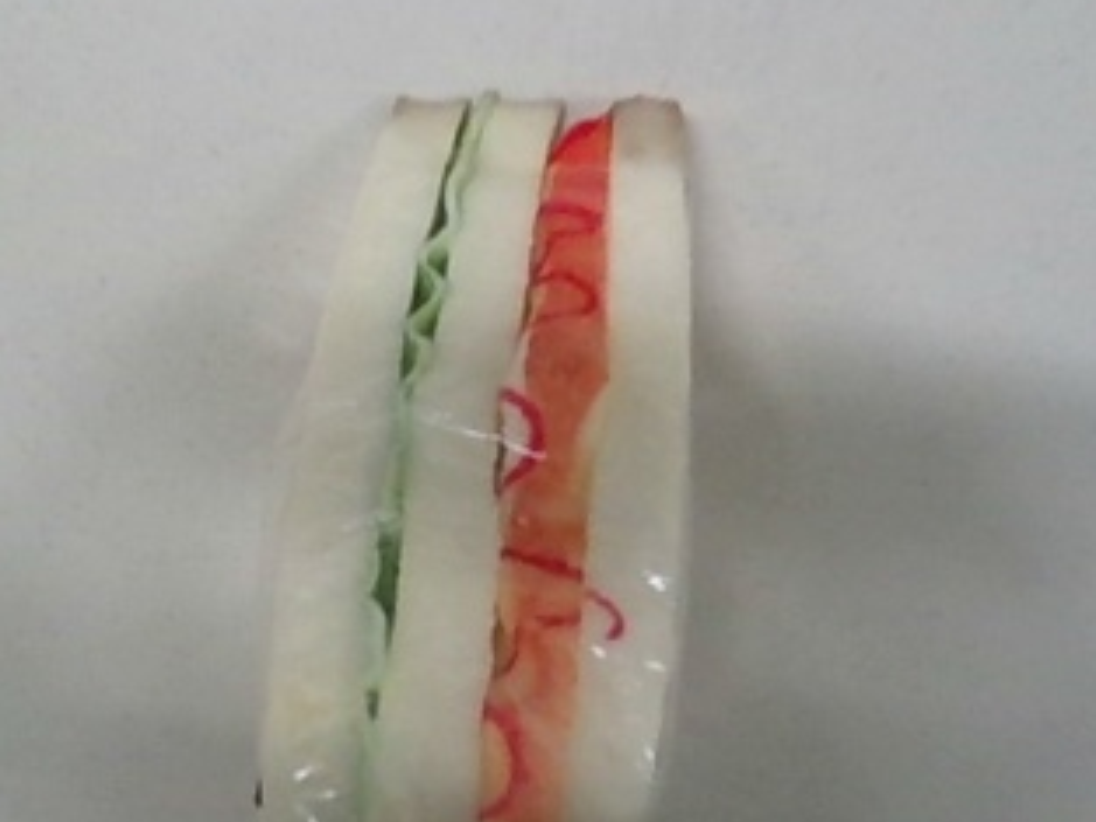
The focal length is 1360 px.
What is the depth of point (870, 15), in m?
0.214
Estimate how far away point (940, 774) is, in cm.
25.1
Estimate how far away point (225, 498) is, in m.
0.235
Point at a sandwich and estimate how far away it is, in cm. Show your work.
Position in the image: (484, 669)
Edges: (267, 679), (668, 714)
Size in pixels = √((668 − 267)² + (714 − 679)²) = 403 px
Actual size ≈ 4.8 cm
Distance = focal length × actual size / size in pixels = 1360 × 4.8 / 403 = 16.2 cm
